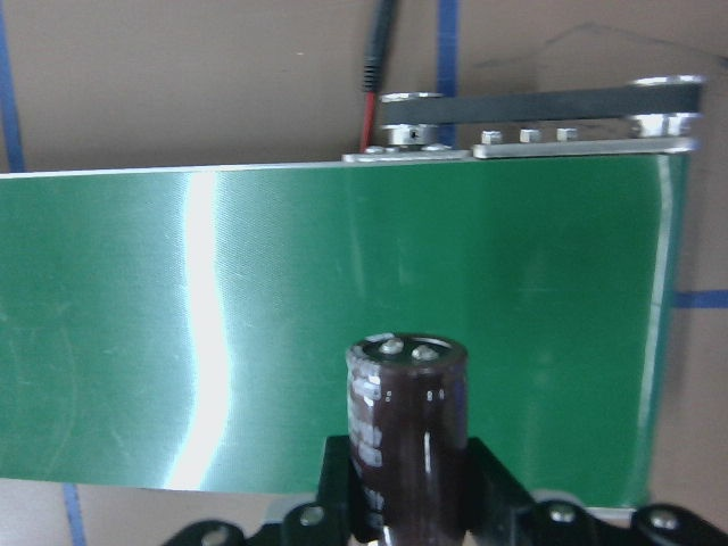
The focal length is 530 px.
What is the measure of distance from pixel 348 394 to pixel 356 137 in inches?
6.55

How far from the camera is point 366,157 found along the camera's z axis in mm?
216

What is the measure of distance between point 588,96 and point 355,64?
11.7 centimetres

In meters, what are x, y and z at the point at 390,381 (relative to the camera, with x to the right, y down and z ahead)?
(0.005, 0.027, 0.128)

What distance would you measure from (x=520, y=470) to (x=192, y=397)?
15.1cm

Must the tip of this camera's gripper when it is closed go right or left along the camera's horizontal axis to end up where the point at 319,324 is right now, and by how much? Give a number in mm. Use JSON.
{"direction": "left", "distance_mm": 33}

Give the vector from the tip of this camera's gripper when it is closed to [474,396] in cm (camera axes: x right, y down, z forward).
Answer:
(3.4, -0.5, 6.7)

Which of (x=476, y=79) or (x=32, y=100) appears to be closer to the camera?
(x=476, y=79)

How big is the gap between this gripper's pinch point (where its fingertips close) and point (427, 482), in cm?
3.1

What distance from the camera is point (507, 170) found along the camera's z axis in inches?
8.04

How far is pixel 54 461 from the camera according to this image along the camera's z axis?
25.9 centimetres

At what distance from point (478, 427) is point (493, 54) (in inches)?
6.92

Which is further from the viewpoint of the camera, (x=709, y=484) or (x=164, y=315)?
(x=709, y=484)

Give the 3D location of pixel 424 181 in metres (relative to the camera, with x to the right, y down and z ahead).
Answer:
(0.021, -0.035, 0.209)

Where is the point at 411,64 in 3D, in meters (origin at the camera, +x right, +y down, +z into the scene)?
(0.020, -0.102, 0.260)

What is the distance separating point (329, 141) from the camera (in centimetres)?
27.4

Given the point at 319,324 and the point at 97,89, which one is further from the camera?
the point at 97,89

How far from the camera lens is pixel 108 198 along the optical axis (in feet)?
0.75

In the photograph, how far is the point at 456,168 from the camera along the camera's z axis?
20.6 centimetres

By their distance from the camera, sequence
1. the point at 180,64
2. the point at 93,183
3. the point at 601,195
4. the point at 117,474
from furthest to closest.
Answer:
the point at 180,64, the point at 117,474, the point at 93,183, the point at 601,195

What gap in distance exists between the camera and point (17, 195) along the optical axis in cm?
23.2

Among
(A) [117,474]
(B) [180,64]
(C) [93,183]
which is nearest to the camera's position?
(C) [93,183]

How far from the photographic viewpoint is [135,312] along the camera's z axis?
0.24 metres

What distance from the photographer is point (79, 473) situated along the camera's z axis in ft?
0.85

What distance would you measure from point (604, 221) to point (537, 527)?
0.14 m

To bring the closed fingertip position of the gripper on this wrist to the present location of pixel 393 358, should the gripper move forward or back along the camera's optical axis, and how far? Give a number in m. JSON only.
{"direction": "back", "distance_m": 0.026}

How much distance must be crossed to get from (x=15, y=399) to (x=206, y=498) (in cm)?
13.5
